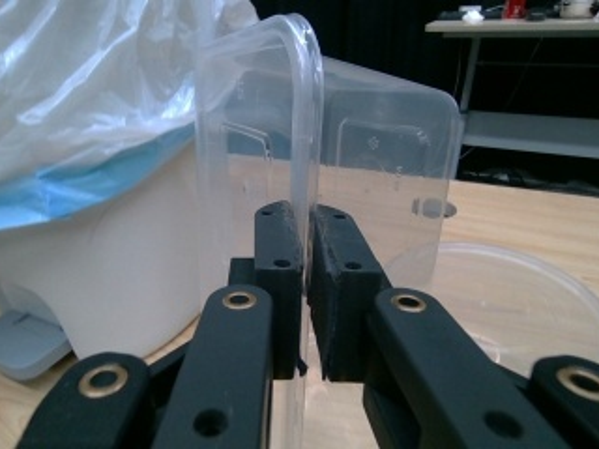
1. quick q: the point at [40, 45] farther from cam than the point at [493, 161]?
no
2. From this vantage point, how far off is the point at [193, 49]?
22.6 cm
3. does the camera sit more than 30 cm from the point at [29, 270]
no
